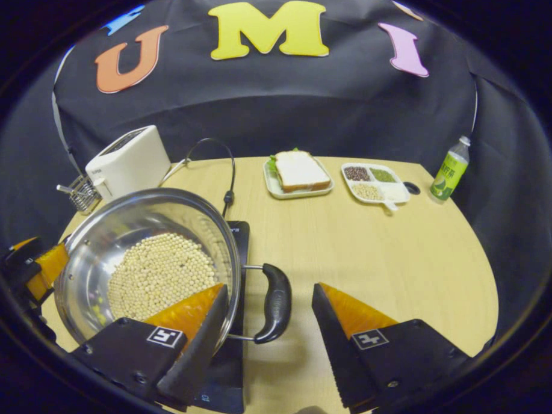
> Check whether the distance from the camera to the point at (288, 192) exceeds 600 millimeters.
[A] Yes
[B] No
[B]
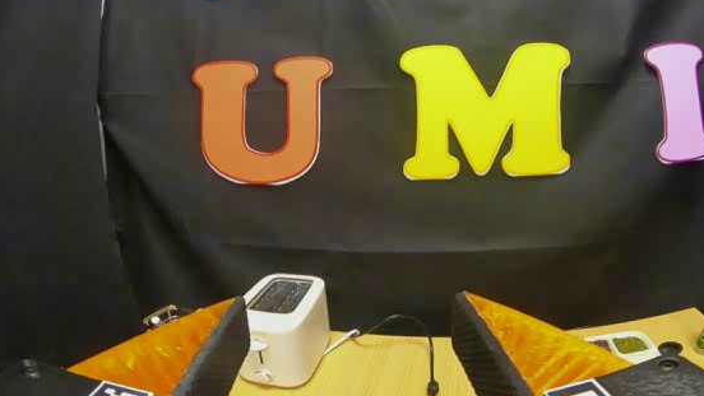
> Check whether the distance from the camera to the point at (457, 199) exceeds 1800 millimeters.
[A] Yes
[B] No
[B]
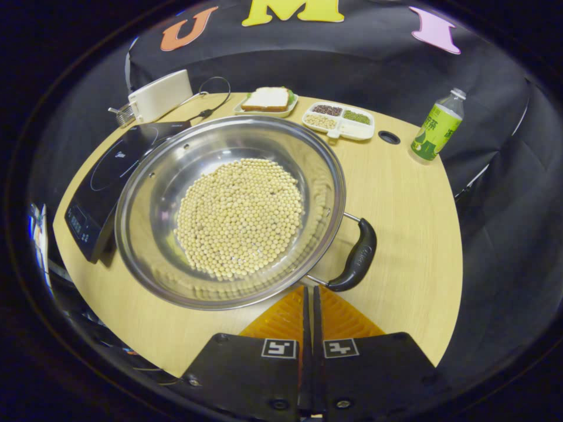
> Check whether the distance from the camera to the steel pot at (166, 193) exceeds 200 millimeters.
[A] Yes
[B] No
[A]
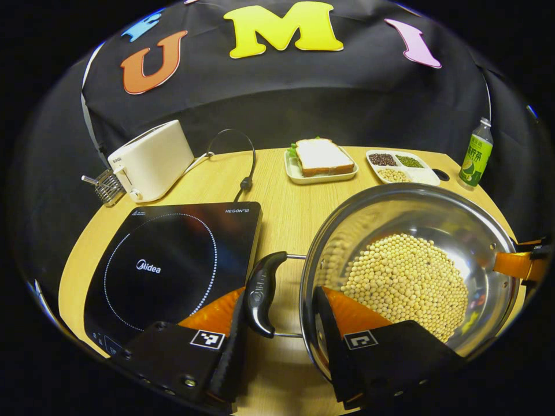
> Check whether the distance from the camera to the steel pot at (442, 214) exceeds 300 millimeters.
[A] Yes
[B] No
[B]
